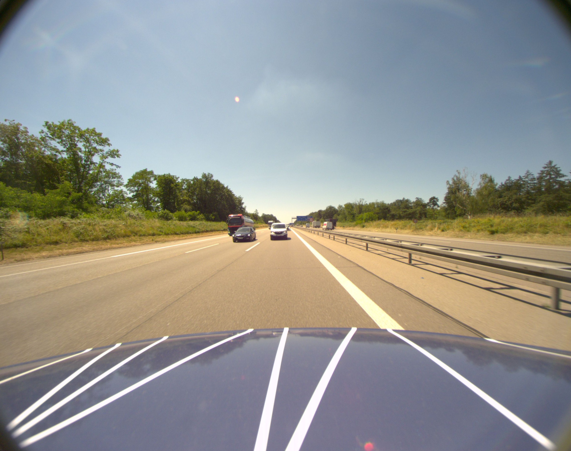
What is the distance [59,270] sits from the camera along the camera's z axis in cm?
863

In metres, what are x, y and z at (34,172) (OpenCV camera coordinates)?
(-39.97, -8.65, 31.76)

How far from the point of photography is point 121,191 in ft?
189

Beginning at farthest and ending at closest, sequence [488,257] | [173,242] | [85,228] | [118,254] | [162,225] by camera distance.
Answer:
[162,225], [173,242], [85,228], [118,254], [488,257]

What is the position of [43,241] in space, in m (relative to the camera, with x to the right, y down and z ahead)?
(-16.32, 0.90, 13.48)

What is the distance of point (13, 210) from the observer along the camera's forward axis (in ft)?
53.5

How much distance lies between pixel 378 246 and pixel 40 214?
29.1 meters

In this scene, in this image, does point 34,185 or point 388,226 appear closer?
point 34,185

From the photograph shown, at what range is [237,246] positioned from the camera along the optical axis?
16298mm

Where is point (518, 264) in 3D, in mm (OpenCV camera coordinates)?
(9464, 1492, 8180)

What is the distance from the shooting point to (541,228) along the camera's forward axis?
2006 centimetres

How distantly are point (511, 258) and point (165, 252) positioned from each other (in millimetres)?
19765

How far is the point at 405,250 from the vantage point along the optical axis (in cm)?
688

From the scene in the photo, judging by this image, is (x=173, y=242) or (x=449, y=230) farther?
(x=449, y=230)

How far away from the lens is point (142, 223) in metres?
24.5

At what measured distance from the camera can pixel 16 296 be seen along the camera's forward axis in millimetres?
5274

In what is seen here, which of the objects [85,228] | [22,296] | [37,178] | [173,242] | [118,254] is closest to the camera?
[22,296]

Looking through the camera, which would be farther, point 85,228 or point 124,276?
point 85,228

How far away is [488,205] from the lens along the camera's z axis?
4792cm

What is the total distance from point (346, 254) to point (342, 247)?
297 cm

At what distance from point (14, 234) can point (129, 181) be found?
6546cm

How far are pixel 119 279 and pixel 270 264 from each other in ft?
17.4

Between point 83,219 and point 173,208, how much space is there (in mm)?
60820
